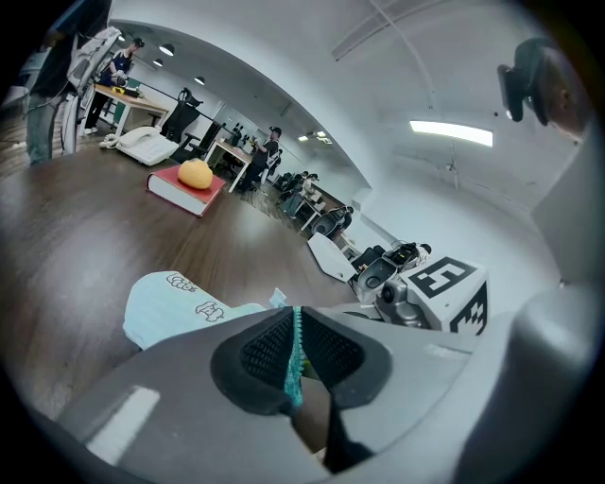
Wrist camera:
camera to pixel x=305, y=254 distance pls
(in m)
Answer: 0.66m from the camera.
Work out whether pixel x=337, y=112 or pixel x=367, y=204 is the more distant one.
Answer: Pixel x=367, y=204 sits farther back.
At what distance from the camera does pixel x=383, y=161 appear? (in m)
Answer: Depth: 2.94m.
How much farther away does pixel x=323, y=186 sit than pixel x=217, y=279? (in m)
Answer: Around 4.56m, I think.
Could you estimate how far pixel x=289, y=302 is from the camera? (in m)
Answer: It's about 0.33m away.
